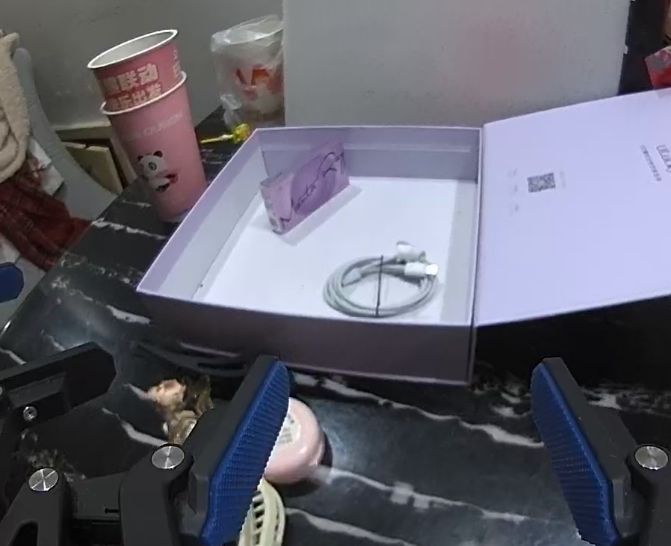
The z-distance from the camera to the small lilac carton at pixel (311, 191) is 39.4 cm.
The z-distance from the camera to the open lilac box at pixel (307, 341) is 27.4 cm.
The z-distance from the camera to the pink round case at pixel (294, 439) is 23.8 cm.
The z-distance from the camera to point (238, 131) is 52.0 cm.
